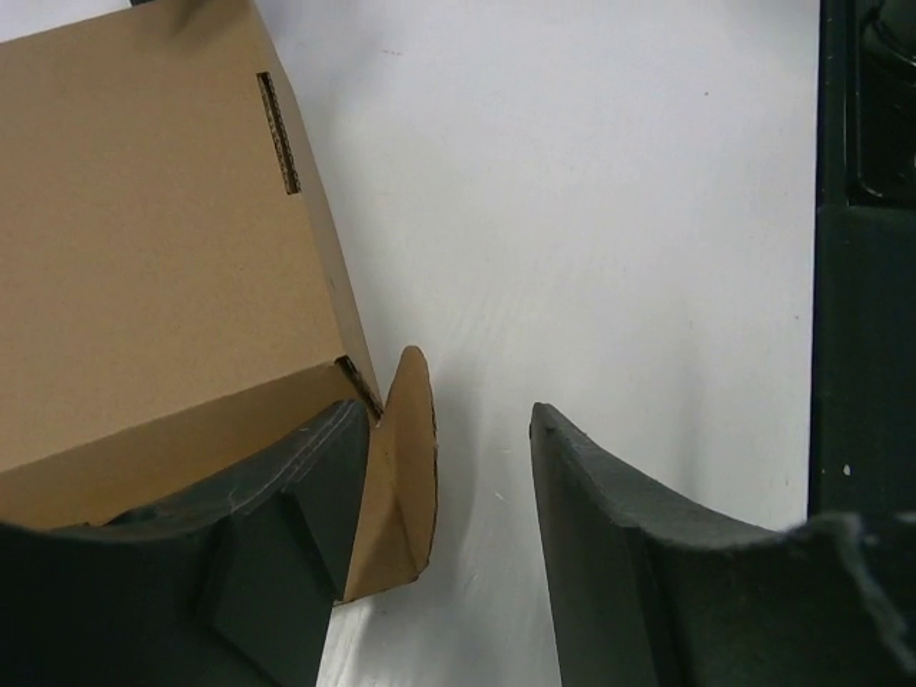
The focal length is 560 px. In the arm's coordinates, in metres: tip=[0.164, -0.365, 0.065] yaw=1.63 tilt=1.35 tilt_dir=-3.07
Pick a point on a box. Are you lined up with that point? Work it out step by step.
Box: pixel (179, 315)
Where the gripper would land if lowered vertically: (463, 465)
Error right in the picture: about -0.078 m
Error up in the picture: about 0.028 m
Picture right, in the arm's axes = (cos(yaw), sin(yaw)) = (cos(1.63), sin(1.63)) = (-0.059, 0.998)
Picture up, in the arm's axes = (-sin(yaw), cos(yaw)) = (-0.998, -0.059)
Move = error right * picture right + error up * picture up = -0.078 * (-0.059, 0.998) + 0.028 * (-0.998, -0.059) = (-0.023, -0.079) m
Target = tip + move = (0.164, -0.365) + (-0.023, -0.079) = (0.141, -0.444) m
Distance to move = sqrt((-0.023)^2 + (-0.079)^2) = 0.082 m
Lined up (within 0.02 m)? 0.082 >= 0.02, so no
